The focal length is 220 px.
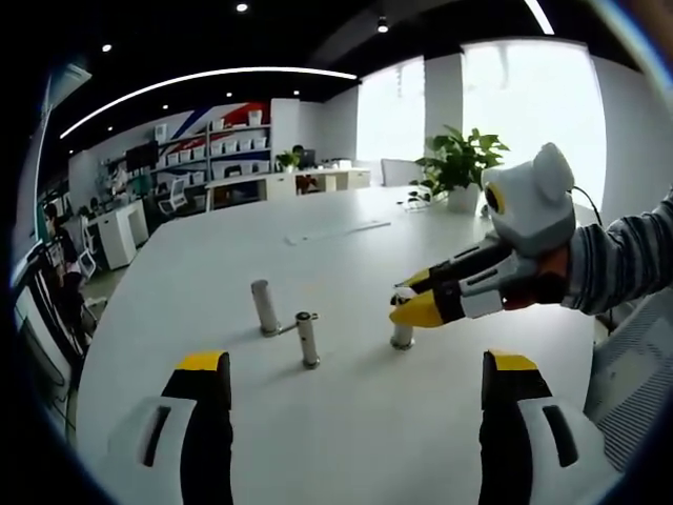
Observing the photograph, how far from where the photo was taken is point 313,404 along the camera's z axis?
0.523 feet

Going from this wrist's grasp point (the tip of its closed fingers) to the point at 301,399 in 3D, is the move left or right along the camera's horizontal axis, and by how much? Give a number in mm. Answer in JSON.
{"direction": "left", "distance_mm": 47}

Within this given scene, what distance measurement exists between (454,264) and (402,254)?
0.252 m

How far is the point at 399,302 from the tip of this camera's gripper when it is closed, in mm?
94

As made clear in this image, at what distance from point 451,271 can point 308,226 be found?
466 millimetres

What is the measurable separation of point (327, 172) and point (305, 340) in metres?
3.279

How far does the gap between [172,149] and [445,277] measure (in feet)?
18.130

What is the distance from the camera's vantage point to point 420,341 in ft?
0.752

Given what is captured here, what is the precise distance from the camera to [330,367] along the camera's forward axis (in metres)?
0.199

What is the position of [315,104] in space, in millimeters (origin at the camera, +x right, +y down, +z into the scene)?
(-861, -3794, 4563)

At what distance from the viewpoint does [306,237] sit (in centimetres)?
52.3

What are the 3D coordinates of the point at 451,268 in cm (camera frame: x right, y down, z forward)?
(9.2, 1.1, 18.9)

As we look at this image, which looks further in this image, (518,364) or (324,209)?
(324,209)

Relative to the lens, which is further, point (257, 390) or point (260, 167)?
point (260, 167)

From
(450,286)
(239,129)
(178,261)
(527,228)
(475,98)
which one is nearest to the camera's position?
(527,228)

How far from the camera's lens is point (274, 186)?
8.481ft

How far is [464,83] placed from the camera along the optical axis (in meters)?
1.797

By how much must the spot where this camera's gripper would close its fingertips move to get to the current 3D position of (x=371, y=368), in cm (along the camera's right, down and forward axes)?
(1.7, 5.0, 8.2)

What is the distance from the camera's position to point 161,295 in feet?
0.917

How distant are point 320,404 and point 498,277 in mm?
177

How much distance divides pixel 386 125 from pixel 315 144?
2293 mm

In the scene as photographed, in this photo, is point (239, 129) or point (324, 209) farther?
point (239, 129)

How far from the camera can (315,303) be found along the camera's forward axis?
0.965 feet

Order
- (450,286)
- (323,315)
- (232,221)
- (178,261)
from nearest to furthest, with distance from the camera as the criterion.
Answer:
(450,286) → (323,315) → (178,261) → (232,221)

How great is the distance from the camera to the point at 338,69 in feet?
10.714

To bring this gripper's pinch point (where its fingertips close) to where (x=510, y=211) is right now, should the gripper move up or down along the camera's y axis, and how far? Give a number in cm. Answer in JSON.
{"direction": "up", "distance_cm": 9.0}

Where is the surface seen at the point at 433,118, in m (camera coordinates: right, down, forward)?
(1.070, -1.785, 2.321)
